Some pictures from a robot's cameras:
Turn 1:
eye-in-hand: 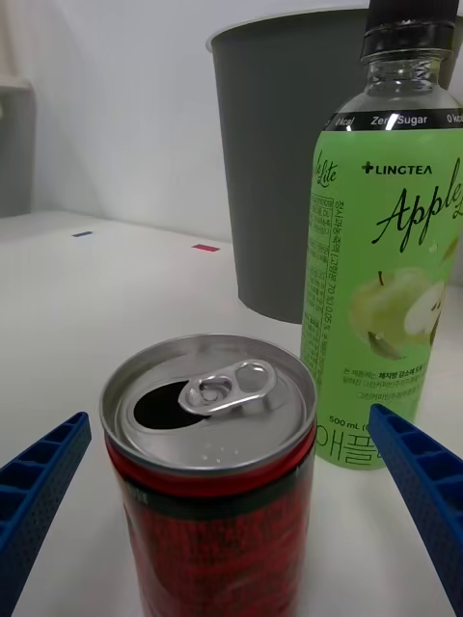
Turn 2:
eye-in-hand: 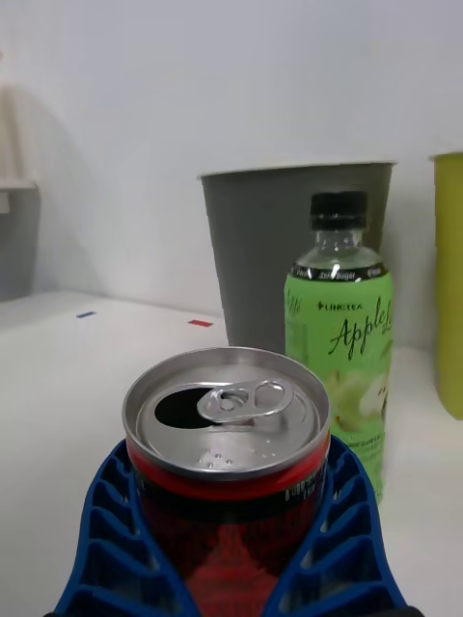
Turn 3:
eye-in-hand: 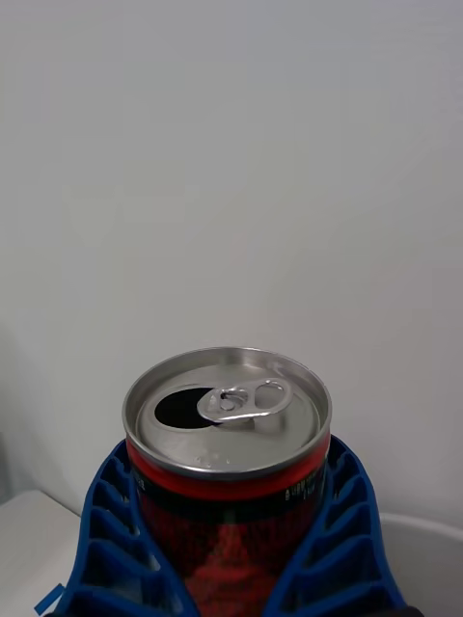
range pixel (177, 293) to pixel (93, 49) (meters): 0.175
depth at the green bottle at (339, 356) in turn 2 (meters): 0.208
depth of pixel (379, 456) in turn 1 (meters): 0.192
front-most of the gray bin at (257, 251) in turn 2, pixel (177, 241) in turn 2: gray bin at (257, 251) in turn 2
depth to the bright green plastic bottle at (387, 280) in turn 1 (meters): 0.149
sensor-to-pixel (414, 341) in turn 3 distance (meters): 0.189
